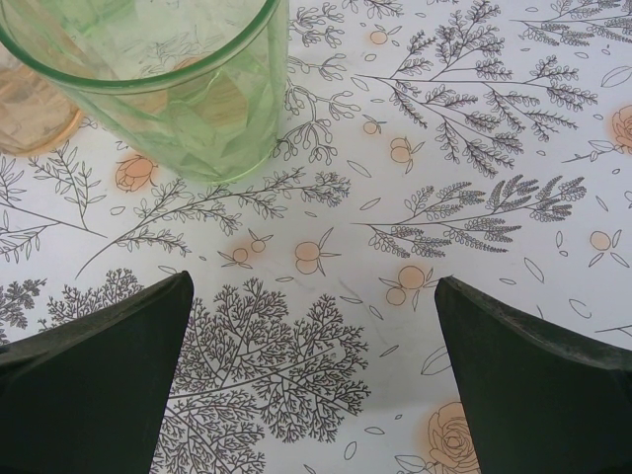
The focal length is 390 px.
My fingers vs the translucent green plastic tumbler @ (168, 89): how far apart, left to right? Left: 1.4 inches
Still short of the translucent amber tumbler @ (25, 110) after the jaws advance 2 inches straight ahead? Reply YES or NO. YES
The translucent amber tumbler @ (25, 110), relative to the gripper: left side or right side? Left
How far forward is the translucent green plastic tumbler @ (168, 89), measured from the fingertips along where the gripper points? ~0.4 inches
